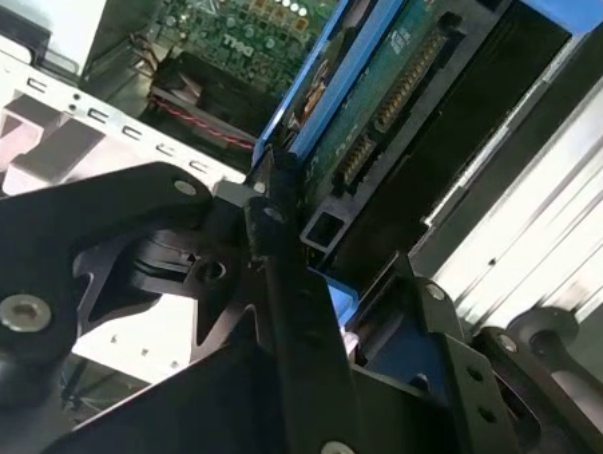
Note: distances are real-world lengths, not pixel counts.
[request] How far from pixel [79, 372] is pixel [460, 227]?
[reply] 146.4 cm.
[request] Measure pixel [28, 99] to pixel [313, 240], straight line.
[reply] 43.5 cm.
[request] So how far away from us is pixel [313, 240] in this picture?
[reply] 13.2 cm.
